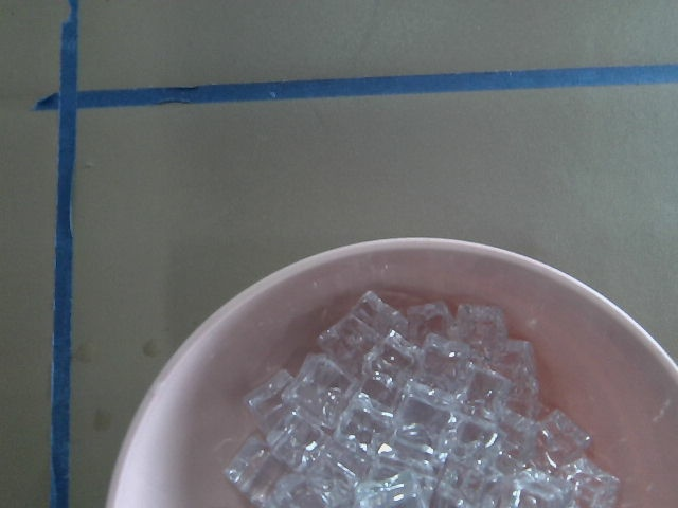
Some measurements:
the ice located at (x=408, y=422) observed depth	20.8 cm.
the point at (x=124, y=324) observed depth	26.3 cm.
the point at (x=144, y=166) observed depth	26.9 cm.
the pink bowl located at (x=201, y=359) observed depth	17.1 cm.
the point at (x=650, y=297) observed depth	25.5 cm.
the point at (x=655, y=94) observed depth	26.2 cm.
